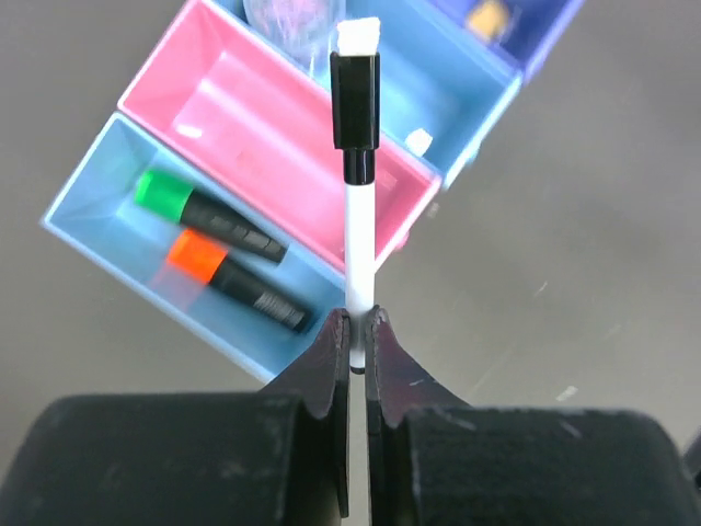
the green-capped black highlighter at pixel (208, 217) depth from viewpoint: 11.2 inches
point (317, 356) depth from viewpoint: 3.9 inches
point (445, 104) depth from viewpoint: 12.3 inches
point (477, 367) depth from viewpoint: 13.3 inches
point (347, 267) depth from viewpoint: 5.2 inches
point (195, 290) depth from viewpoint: 11.0 inches
